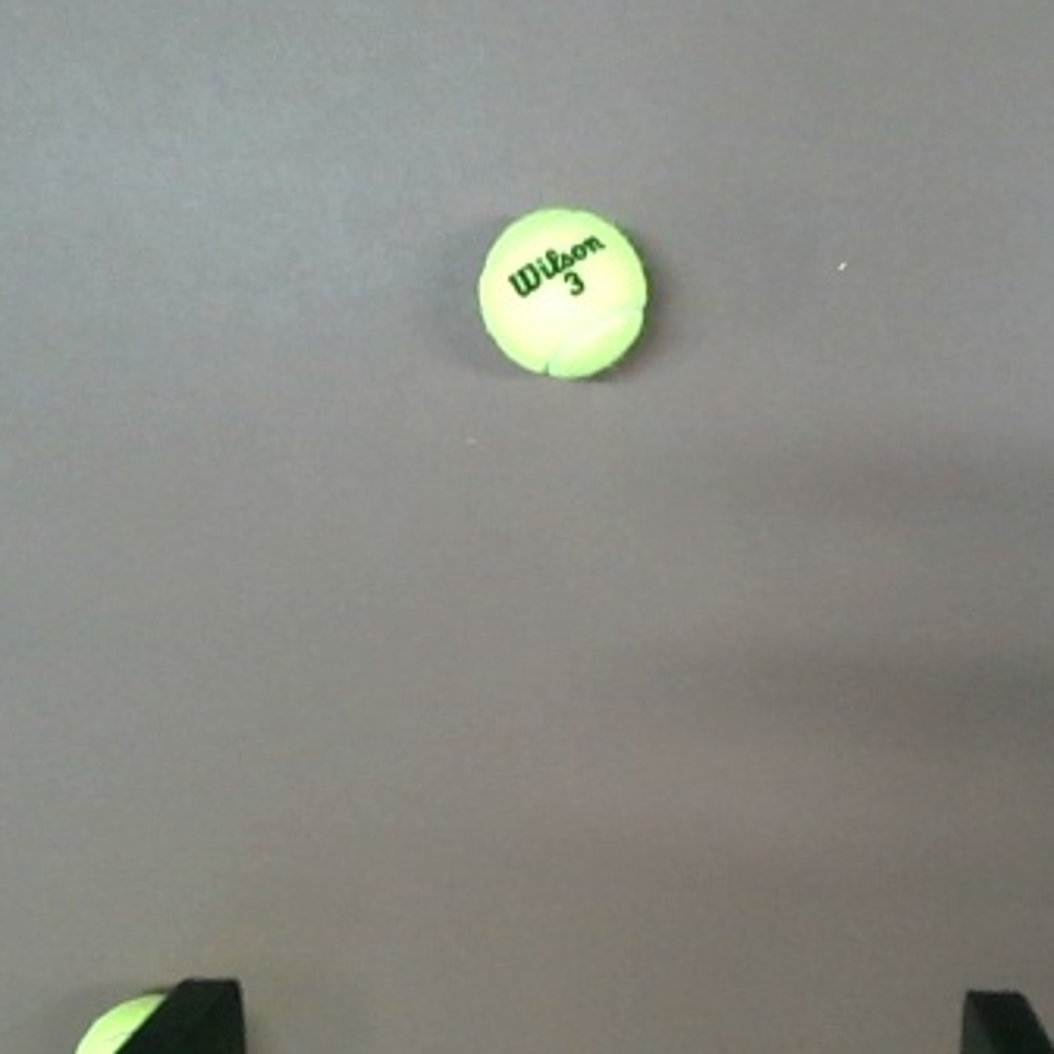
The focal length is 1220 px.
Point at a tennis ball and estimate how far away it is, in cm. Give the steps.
Position in the image: (563, 290)
Opposite edges: (489, 255), (638, 330)
Size in the image = sqrt((638 - 489)**2 + (330 - 255)**2) = 167 px
Physical size ~ 6.6 cm
Distance from the camera = focal length * physical size / size in the image = 1220 * 6.6 / 167 = 48.2 cm
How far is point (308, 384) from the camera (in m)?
0.545
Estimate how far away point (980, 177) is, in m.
0.532
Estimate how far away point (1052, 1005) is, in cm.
62.6
